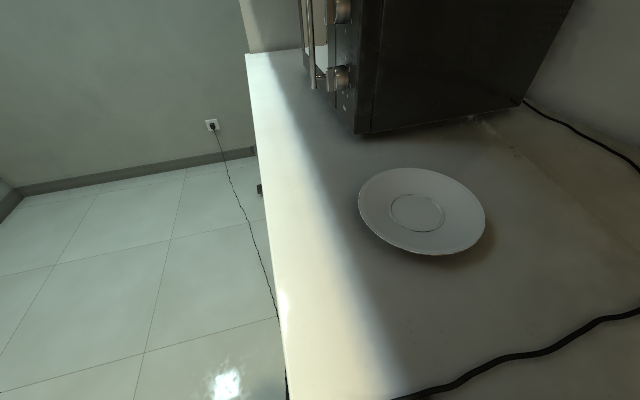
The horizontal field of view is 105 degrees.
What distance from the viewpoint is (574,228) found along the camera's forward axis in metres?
0.293

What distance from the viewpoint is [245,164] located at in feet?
6.515

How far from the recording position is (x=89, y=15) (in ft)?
4.227

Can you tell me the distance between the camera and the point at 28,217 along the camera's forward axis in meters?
1.661

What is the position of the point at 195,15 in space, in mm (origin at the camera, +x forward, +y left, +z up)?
(1392, 706, 1047)

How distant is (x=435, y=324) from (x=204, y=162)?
209.5 centimetres

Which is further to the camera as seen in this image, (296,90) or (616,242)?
(296,90)

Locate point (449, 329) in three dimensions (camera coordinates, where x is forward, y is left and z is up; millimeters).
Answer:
(220, -116, -116)

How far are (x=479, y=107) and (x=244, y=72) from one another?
1579 mm

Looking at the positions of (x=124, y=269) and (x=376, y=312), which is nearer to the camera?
(x=376, y=312)

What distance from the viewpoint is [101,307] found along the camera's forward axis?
3.880ft

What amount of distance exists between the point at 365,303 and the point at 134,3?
73.48 inches

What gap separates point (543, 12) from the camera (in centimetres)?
38.0

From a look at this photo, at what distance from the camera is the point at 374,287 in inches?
9.93

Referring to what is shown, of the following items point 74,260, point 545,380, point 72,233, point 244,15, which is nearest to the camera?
point 545,380

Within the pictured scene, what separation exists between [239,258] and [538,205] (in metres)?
1.294

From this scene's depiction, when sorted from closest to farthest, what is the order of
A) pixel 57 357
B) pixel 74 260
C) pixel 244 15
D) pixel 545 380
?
pixel 545 380 < pixel 244 15 < pixel 57 357 < pixel 74 260

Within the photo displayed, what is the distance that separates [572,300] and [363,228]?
0.209m

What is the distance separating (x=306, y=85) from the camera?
0.681m

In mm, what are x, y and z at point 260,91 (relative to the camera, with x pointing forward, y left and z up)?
(666, 161, 294)

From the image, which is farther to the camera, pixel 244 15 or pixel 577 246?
pixel 244 15

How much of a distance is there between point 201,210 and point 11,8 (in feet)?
4.319

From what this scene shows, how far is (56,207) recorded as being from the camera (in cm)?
172.1
